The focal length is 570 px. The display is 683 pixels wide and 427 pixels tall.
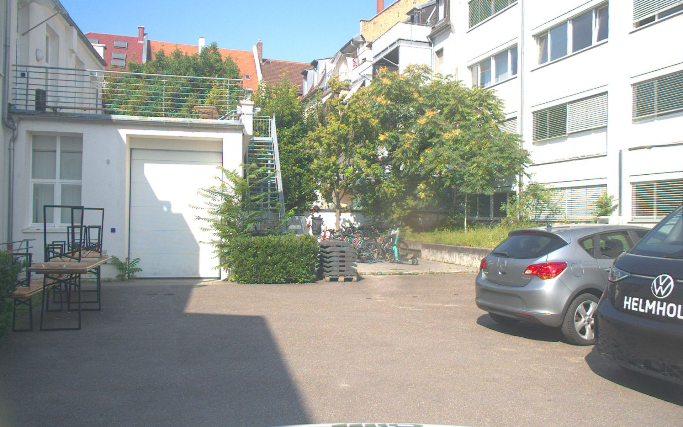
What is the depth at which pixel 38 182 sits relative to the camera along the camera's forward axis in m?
14.7

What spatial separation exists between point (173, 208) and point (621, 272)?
41.2 feet

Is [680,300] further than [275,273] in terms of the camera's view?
No

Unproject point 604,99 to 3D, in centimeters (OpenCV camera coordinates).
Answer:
(904, -369, 2018)

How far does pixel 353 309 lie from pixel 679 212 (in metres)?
5.46

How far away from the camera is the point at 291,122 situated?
89.6 feet

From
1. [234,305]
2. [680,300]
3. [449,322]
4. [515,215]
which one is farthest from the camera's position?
[515,215]

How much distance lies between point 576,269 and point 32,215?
13.3 m

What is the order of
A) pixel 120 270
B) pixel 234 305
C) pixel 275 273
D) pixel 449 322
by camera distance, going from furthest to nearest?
pixel 120 270, pixel 275 273, pixel 234 305, pixel 449 322

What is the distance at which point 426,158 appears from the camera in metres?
22.4

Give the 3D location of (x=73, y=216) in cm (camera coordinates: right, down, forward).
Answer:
(-727, 17, 1523)

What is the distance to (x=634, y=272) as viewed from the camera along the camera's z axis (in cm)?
553

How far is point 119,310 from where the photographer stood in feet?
29.6

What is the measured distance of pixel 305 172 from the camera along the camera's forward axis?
27.1 meters

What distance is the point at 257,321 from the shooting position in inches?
337

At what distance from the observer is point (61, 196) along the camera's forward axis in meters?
14.9

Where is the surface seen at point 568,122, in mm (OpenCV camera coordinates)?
(8448, -3170, 21877)

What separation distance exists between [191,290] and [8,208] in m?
5.93

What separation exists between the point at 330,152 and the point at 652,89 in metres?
11.2

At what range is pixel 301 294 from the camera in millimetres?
11852

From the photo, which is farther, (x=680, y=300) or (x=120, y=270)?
(x=120, y=270)

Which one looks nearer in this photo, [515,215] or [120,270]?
[120,270]

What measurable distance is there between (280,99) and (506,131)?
10543 mm
